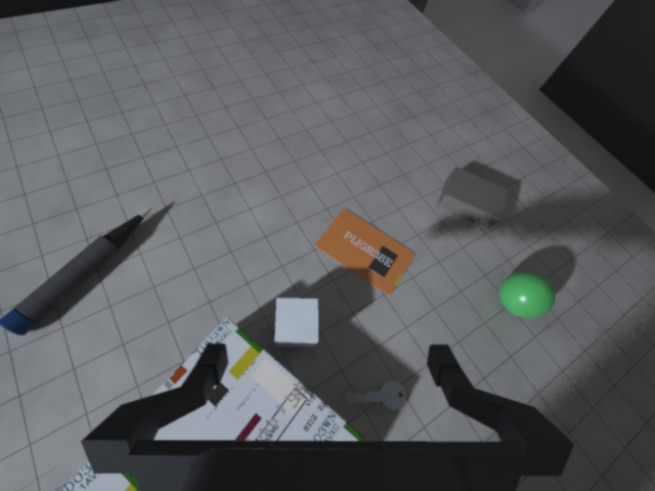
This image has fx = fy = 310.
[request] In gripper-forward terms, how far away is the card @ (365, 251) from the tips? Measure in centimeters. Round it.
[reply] 16 centimeters
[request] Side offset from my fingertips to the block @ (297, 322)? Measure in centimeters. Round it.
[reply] Left: 2 centimeters
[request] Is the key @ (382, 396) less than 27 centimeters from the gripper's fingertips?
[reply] Yes
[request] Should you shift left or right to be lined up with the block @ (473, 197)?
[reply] Right
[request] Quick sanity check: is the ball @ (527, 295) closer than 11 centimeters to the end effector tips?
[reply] No
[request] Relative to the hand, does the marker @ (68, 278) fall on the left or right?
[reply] Left
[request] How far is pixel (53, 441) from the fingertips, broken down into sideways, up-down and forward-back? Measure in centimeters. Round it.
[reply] Left: 19 centimeters, down: 10 centimeters and forward: 3 centimeters
